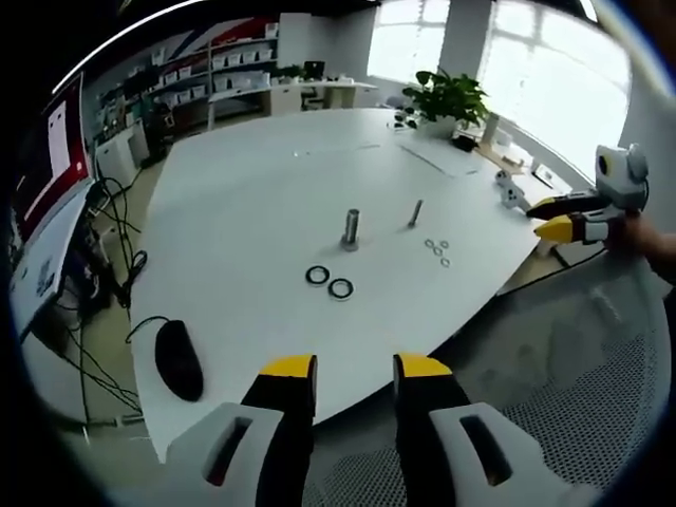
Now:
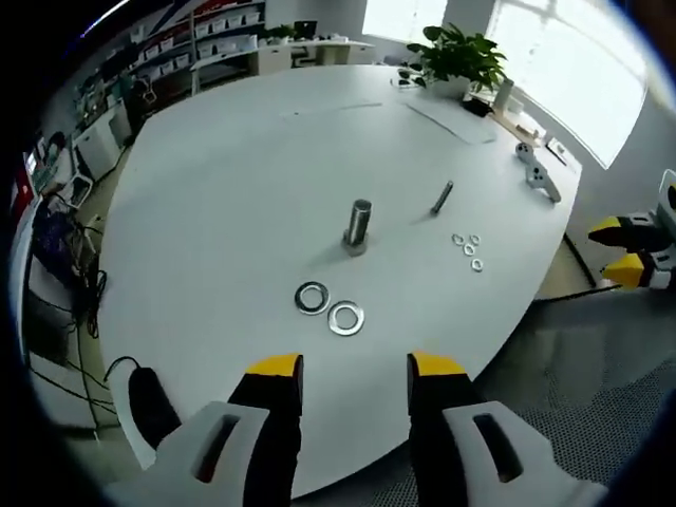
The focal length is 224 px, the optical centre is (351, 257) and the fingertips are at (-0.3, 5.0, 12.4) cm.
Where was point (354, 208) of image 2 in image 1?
[348, 215]
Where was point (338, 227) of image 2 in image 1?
[338, 233]
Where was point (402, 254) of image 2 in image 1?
[385, 251]
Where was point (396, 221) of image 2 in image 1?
[382, 230]
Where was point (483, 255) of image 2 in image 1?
[451, 255]
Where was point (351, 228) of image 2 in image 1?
[347, 231]
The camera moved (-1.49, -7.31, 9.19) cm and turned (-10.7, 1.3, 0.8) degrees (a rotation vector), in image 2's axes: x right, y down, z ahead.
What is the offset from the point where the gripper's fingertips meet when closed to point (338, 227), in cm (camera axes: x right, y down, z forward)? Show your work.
In image 1: (338, 233)
Lens distortion: small
With the camera's turn undone = (338, 233) rotated by (10.7, -1.3, -0.8) degrees = (332, 189)
Parallax in y = 189 − 227 = -38 px
Pixels from centre = 189 − 257 = -68 px
Depth = (focal length × move down − pixels from centre × move ahead) ÷ parallax = (224 × (-7.31) − (-68) × 9.19) ÷ (-38) = (-1637.44 − (-624.92)) ÷ (-38) = -1012.52 ÷ (-38) = 26.6 cm
Right of the camera = (x − centre x) × depth ÷ focal length = (338 − 351) × 26.6 ÷ 224 = -1.5 cm
Down from the camera = (y − centre y) × depth ÷ focal length = (227 − 257) × 26.6 ÷ 224 = -3.6 cm
Offset = (right, down, depth) − fingertips = (-1.5, -3.6, 26.6) − (-0.3, 5.0, 12.4) = (-1.2, -8.6, 14.2) cm
Between the fingers? no
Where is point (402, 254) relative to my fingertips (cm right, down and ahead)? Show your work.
In image 1: (385, 251)
Lens distortion: small
With the camera's turn undone = (385, 251) rotated by (10.7, -1.3, -0.8) degrees = (380, 208)
Parallax in y = 208 − 254 = -46 px
Pixels from centre = 208 − 257 = -49 px
Depth = (focal length × move down − pixels from centre × move ahead) ÷ parallax = (224 × (-7.31) − (-49) × 9.19) ÷ (-46) = (-1637.44 − (-450.31)) ÷ (-46) = -1187.13 ÷ (-46) = 25.8 cm
Right of the camera ≈ 6.0 cm
Down from the camera ≈ -0.5 cm
Offset = (right, down, depth) − fingertips = (6.0, -0.5, 25.8) − (-0.3, 5.0, 12.4) = (6.3, -5.5, 13.4) cm
Between the fingers? no
